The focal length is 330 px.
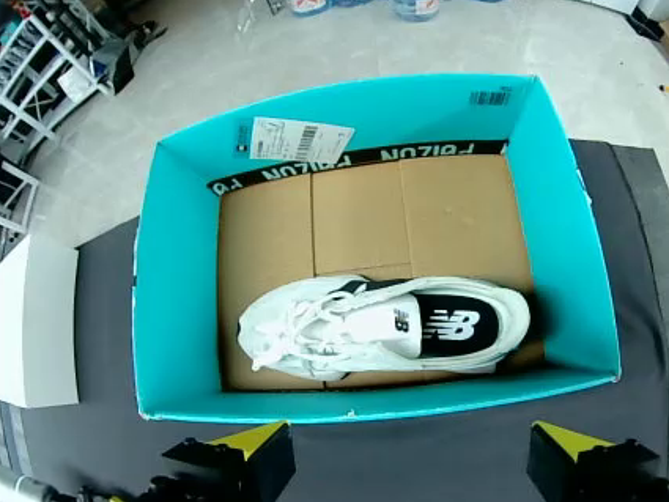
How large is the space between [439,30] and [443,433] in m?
1.996

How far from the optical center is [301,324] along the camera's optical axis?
0.962 feet

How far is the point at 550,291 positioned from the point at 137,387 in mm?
414

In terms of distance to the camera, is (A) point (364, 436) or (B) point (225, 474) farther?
(A) point (364, 436)

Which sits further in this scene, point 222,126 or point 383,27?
point 383,27

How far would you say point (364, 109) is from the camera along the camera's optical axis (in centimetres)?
31.7

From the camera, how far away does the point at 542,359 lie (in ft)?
0.969

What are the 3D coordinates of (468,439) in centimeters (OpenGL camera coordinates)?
(14.1, -20.7, -29.8)

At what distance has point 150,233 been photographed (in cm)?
30.9

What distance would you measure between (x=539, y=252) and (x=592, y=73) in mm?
1857

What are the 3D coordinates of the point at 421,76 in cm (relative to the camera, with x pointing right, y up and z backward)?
(6.9, 16.6, -27.1)

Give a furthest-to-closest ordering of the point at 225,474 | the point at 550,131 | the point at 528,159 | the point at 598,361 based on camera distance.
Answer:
the point at 528,159
the point at 550,131
the point at 598,361
the point at 225,474

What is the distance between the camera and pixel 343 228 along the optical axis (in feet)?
1.323

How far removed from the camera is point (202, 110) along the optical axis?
5.714ft

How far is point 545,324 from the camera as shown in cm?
29.7

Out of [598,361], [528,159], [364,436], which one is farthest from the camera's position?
[364,436]

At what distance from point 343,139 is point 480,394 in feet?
0.975

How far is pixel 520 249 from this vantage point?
341 mm

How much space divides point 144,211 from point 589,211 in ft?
1.317

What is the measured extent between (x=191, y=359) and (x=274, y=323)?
4.62 inches

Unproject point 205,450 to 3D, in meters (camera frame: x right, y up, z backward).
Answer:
(-0.038, -0.050, -0.073)

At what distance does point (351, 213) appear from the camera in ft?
1.335

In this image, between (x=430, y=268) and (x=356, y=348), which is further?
(x=430, y=268)
